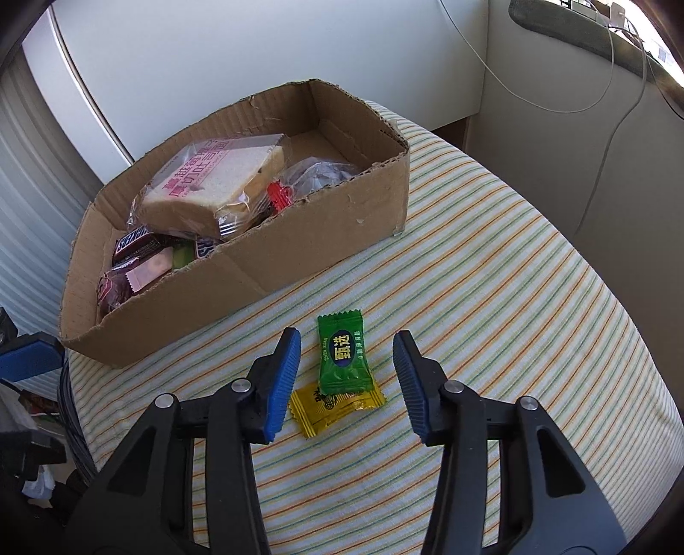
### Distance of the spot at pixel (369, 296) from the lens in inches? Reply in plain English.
From the look of it, the spot at pixel (369, 296) is 5.9 inches from the camera.

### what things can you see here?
a cardboard box of wrapped snacks, a green candy, a yellow candy, a striped tablecloth, some cables and a two-fingered gripper.

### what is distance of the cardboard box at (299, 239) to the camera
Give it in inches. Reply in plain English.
Looking through the camera, the cardboard box at (299, 239) is about 4.8 inches away.

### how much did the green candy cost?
can't tell from the photo

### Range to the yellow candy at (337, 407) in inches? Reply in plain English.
From the lens, the yellow candy at (337, 407) is about 4.4 inches away.

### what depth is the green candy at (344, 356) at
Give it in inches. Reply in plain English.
The green candy at (344, 356) sits 4.9 inches from the camera.

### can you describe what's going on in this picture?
a gripper with two black and blue fingers is positioned over a table with a striped cloth. between the fingers are a green wrapped candy and a yellow one, with the green one resting partly on top. behind them is an open cardboard box holding packaged snacks.

